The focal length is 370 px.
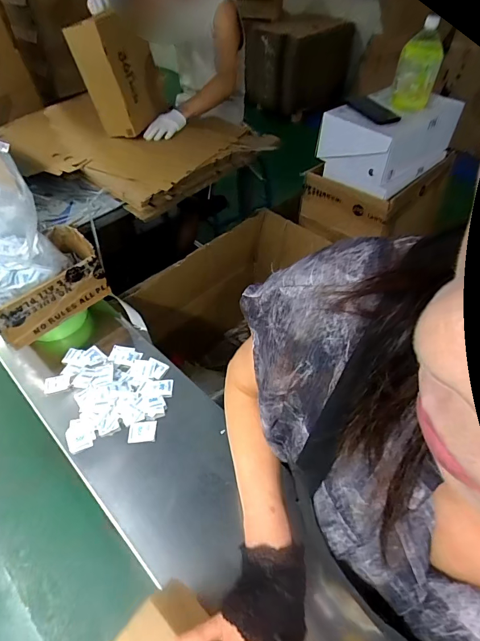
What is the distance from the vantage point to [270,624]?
1.102 ft

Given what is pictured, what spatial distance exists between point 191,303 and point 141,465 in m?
0.852

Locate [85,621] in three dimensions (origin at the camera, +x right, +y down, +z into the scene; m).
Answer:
(-0.205, 0.399, 0.492)

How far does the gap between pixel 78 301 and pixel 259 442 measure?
0.511 meters

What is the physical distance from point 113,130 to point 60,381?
937 mm

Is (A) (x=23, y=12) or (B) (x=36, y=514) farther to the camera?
(A) (x=23, y=12)

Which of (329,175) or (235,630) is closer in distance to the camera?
(235,630)

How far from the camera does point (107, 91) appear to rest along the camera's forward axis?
112.6cm

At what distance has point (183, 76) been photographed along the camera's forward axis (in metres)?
1.720

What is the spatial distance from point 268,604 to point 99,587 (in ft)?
0.976

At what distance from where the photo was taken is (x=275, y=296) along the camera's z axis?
26.9cm

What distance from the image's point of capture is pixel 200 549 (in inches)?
20.68

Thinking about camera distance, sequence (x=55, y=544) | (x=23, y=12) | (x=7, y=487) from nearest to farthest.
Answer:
(x=55, y=544)
(x=7, y=487)
(x=23, y=12)

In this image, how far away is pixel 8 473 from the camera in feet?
2.074

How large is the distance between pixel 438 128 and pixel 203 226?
1.296 m

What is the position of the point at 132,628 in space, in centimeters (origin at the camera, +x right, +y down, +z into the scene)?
(-10.8, 30.8, 37.1)

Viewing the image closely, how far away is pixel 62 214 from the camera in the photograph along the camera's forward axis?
1104 millimetres

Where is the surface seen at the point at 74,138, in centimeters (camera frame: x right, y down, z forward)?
(-58.2, -64.2, 130.8)

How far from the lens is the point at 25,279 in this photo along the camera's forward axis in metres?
0.663

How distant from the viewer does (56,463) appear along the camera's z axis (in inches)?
24.47

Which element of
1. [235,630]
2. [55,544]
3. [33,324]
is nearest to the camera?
[235,630]

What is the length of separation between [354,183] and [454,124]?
0.336 meters

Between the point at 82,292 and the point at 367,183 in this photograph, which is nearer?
the point at 82,292
